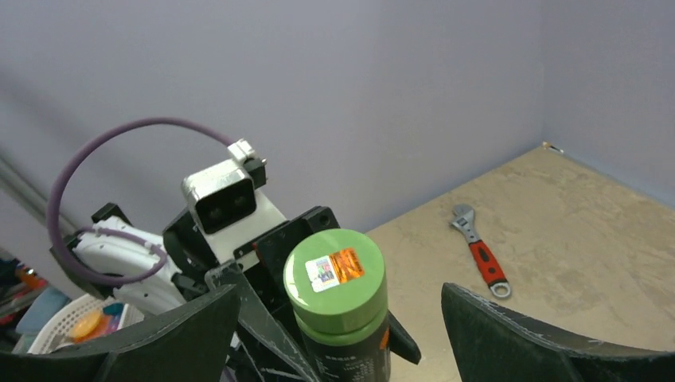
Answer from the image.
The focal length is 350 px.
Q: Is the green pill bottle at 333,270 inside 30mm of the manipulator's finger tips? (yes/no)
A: yes
